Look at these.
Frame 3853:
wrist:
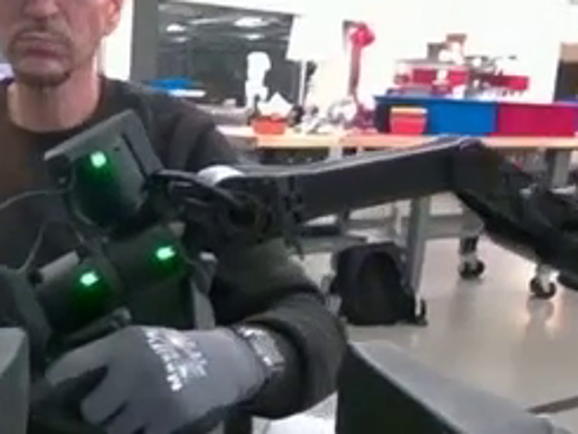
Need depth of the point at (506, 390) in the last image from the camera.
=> Somewhere near 3.56 m.
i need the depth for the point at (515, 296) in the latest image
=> 5.02 m or so.
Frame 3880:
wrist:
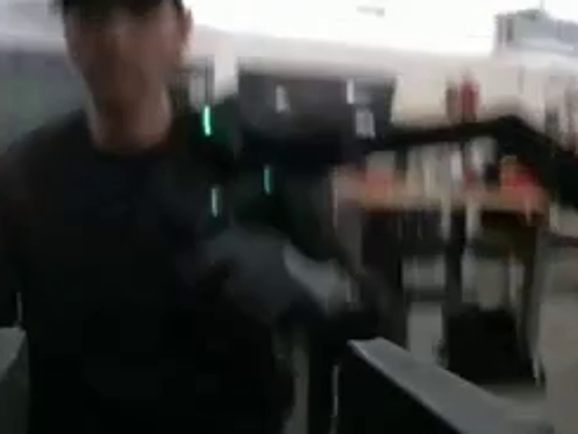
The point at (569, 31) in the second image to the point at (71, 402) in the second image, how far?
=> Best guess: 4.97 m.
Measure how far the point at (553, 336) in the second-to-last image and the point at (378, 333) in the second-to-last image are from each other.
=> Approximately 0.89 m.
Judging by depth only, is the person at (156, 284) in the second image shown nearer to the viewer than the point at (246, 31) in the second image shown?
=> yes
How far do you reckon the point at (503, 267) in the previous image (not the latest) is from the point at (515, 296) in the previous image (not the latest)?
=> Looks like 0.57 m.
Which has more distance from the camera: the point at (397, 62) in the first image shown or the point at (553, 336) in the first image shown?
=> I'd go with the point at (397, 62) in the first image shown.
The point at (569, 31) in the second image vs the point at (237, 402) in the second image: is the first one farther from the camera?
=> yes
